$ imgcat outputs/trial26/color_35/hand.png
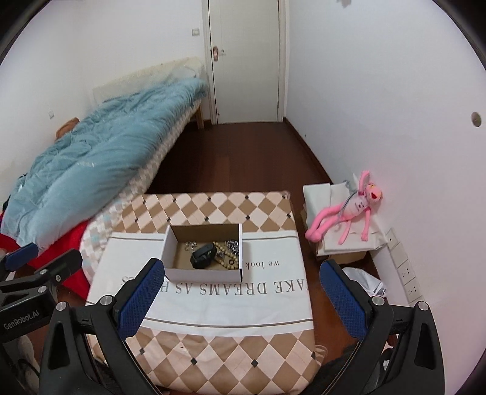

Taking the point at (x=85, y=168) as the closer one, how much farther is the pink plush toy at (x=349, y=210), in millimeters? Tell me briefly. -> By about 311 millimetres.
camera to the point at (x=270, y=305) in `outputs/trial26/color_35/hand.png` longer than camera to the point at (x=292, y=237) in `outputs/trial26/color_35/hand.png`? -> no
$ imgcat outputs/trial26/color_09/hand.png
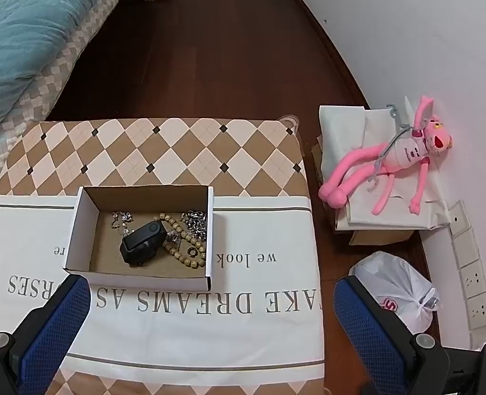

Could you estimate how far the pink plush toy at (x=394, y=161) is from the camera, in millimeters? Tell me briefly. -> Approximately 770 millimetres.
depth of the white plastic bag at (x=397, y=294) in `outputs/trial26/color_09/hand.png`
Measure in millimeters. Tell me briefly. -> About 667 millimetres.
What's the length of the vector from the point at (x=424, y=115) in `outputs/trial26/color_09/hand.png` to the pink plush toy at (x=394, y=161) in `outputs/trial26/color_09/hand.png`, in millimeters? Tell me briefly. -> About 170 millimetres.
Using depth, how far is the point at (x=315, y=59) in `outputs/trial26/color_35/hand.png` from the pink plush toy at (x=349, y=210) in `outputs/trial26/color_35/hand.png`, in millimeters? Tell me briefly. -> It's about 1223 millimetres.
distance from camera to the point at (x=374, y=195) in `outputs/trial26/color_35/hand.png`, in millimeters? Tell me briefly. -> Maybe 676 millimetres.
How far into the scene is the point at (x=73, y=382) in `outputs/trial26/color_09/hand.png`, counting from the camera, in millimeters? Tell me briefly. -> Looks like 280 millimetres.
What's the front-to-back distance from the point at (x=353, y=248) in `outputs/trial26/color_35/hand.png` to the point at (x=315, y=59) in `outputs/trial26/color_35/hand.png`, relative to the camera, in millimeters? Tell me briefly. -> 364 millimetres.
